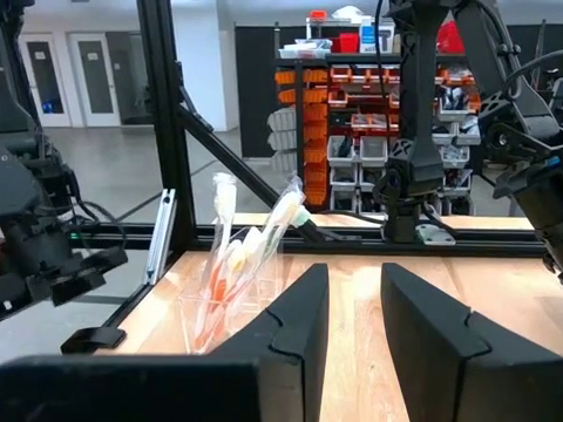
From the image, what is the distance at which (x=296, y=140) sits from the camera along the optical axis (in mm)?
2627

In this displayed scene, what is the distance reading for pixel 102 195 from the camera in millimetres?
3412

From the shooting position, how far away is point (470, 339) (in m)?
0.060

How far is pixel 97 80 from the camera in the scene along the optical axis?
515.8 cm

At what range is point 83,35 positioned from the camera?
4988mm

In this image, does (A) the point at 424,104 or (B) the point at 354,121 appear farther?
(B) the point at 354,121

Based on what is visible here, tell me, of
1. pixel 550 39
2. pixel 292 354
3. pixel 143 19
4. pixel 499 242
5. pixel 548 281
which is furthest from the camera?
pixel 550 39

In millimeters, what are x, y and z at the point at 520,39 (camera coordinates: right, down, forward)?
(2816, -2030, 4166)

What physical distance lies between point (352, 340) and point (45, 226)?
0.325 metres

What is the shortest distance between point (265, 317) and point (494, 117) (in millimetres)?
415

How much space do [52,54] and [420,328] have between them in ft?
20.129

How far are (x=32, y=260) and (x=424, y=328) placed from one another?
0.377m

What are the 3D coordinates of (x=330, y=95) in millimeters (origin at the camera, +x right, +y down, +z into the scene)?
(304, -709, 2299)

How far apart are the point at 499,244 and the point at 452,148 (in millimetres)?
1674

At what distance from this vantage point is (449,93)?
6.459 feet

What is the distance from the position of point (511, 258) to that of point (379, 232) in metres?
0.216

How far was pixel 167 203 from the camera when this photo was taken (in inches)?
24.20

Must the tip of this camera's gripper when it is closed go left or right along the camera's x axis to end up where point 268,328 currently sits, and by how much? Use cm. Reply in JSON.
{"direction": "left", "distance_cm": 2.3}

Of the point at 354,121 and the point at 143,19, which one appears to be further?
the point at 354,121

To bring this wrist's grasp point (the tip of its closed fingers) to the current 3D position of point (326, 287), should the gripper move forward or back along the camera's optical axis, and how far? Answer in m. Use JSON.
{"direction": "back", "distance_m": 0.020}

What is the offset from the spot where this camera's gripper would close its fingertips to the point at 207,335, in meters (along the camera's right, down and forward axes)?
(-0.100, 0.116, 0.308)

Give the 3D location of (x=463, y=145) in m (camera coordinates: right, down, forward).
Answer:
(1.041, -0.371, 2.054)

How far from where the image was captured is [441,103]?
199.2 cm

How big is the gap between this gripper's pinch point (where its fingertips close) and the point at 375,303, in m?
0.400

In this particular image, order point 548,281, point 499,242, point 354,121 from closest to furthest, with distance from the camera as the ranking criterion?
point 548,281 → point 499,242 → point 354,121

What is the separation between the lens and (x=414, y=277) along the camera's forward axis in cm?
9.1

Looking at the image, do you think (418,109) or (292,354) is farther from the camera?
(418,109)
